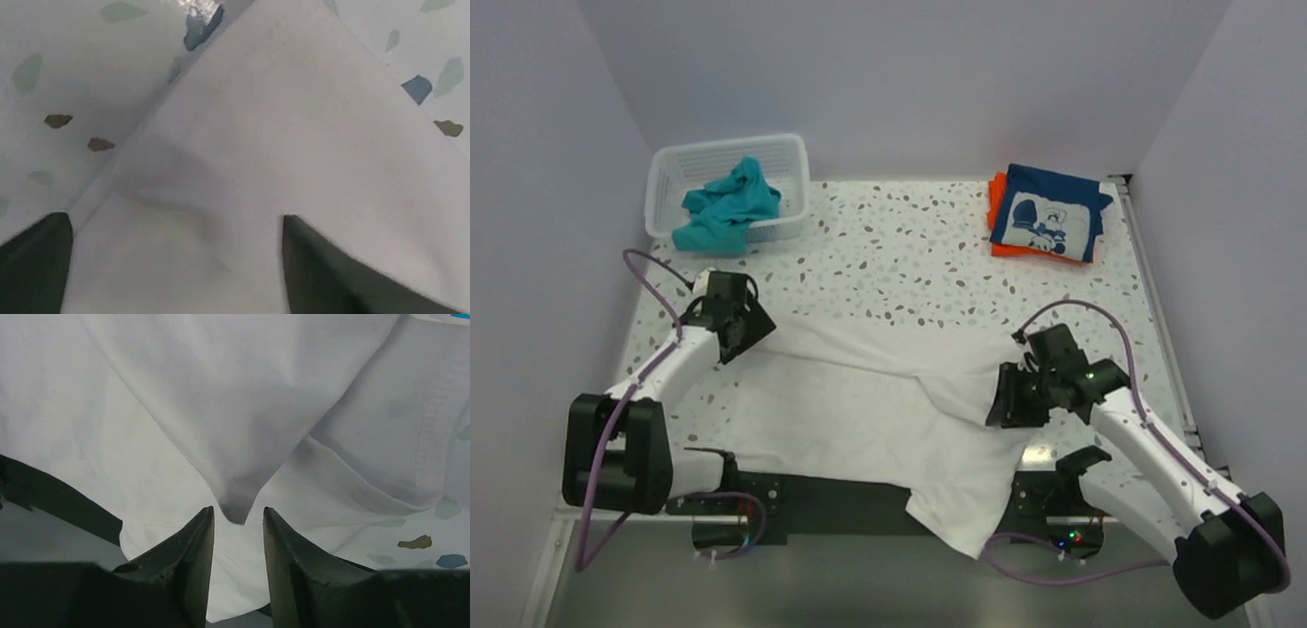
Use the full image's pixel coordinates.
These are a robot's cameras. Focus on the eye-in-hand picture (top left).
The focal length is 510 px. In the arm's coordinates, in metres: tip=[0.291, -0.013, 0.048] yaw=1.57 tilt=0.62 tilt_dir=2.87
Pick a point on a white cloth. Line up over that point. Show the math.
White cloth: pixel (298, 124)
Where the gripper would land: (158, 182)
Gap right in the picture ~ 0.053 m
Gap up in the picture ~ 0.019 m
Picture right, in the arm's axes = (cos(yaw), sin(yaw)) = (cos(1.57), sin(1.57)) = (0.001, 1.000)
Picture up, in the arm's axes = (-sin(yaw), cos(yaw)) = (-1.000, 0.001)
Move = gap right * picture right + gap up * picture up = 0.053 * (0.001, 1.000) + 0.019 * (-1.000, 0.001) = (-0.019, 0.053) m
Goal = tip + move = (0.291, -0.013) + (-0.019, 0.053) = (0.272, 0.040) m
Length of the move = sqrt((-0.019)**2 + 0.053**2) = 0.056 m
Lined up to begin with (within 0.02 m)? 0.056 >= 0.02, so no
